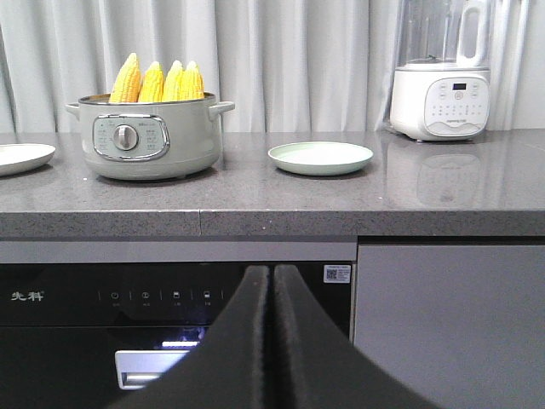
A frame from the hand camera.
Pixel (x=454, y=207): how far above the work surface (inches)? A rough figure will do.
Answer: It's 0 in up.
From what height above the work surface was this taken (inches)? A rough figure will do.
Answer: It's 8 in up.
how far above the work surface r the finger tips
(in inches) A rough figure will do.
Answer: The tips are 6 in up.
